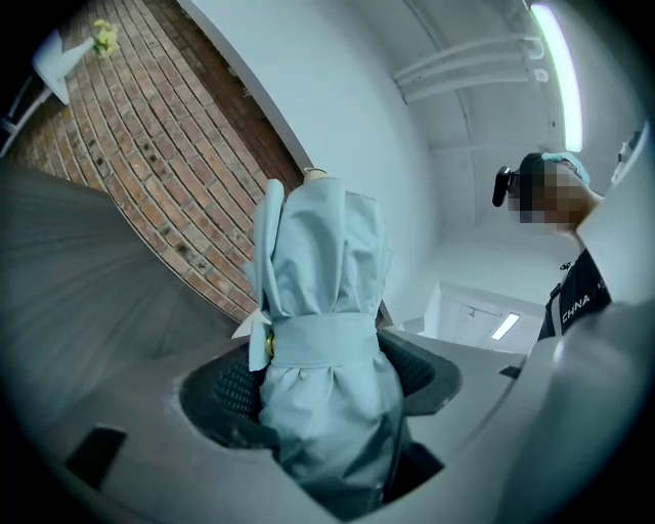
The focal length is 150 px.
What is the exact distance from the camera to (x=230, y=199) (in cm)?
53.1

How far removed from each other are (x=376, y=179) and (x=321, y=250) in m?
0.95

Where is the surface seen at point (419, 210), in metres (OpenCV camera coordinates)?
(0.886, -0.470, 1.340)

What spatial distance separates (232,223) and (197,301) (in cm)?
32.6

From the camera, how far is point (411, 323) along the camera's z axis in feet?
4.54

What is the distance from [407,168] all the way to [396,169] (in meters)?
0.22

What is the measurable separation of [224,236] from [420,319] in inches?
65.54

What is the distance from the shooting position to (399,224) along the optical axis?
111.4 cm

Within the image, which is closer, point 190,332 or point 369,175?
point 190,332

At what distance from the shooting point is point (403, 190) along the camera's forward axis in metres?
1.09

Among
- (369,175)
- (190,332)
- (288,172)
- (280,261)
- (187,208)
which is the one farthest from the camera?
(369,175)

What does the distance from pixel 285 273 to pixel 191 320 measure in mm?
469

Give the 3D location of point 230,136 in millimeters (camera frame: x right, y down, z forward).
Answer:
(-395, -497, 468)

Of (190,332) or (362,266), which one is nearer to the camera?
(362,266)

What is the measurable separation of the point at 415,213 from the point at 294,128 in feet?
4.01

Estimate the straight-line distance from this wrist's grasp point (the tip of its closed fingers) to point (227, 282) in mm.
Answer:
634

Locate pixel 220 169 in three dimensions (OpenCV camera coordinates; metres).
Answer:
(-0.418, -0.348, 0.480)

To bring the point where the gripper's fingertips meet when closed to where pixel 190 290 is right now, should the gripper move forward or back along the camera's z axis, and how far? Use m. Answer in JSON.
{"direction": "forward", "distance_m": 0.355}

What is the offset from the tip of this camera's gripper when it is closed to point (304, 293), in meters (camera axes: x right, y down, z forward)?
(-0.022, -0.033, -0.022)

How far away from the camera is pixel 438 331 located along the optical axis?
3.80 m

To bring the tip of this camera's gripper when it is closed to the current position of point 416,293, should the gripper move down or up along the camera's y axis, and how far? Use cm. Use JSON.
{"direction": "down", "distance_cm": 31.0}

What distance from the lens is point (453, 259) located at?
1.59m

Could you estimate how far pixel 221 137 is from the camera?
448 mm

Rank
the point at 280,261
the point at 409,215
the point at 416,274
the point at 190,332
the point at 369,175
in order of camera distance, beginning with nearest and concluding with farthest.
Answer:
the point at 280,261, the point at 190,332, the point at 369,175, the point at 409,215, the point at 416,274

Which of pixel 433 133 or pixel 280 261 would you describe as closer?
pixel 280 261

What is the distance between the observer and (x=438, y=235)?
1.92 m

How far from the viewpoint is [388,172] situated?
0.93 m
